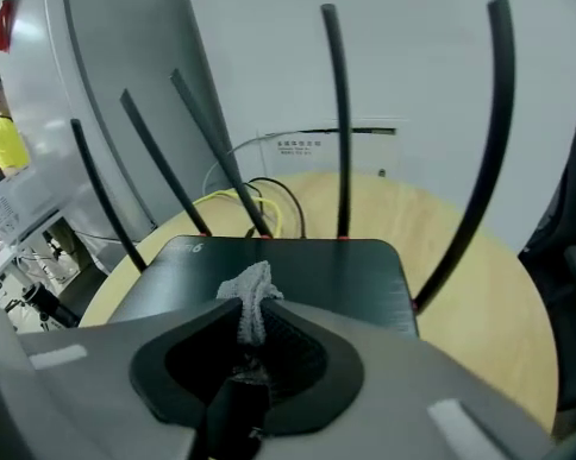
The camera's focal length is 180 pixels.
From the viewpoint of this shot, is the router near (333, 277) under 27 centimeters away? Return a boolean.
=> True
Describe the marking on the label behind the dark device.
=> Small lines of dark printed text
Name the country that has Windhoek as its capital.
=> Windhoek is the capital of Namibia.
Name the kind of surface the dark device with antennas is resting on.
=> A rounded, light wooden tabletop
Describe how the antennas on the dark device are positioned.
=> The antennas are raised and point upward at various angles.
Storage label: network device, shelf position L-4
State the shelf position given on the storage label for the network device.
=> The network device should go at shelf position L-4.
